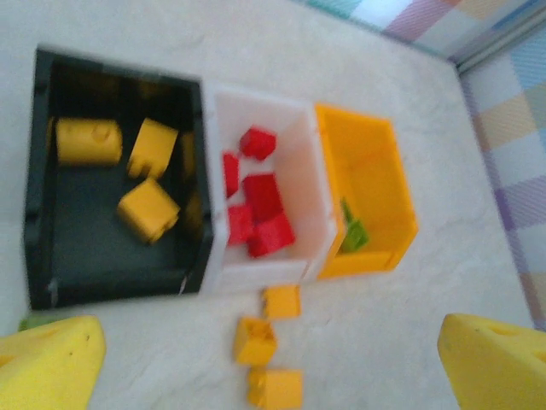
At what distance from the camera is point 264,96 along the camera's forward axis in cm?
31.9

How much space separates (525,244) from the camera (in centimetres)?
65.5

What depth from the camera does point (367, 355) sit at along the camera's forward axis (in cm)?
38.7

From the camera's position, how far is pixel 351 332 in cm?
38.6

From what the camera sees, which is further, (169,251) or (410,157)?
(410,157)

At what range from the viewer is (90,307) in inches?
10.61

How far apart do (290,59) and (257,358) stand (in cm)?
38.5

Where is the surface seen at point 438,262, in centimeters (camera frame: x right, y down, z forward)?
(25.6, 8.5, 49.9)

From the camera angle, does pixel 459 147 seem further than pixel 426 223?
Yes

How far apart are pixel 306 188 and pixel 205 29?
0.792 ft

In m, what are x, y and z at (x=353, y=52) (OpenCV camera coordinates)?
(0.141, -0.253, 0.548)

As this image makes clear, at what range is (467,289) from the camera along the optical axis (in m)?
0.513

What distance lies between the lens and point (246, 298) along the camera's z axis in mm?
336

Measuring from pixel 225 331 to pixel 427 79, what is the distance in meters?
0.602

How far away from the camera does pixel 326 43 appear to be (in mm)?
520

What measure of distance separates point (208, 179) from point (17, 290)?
16.6 centimetres

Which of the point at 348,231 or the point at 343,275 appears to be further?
the point at 348,231
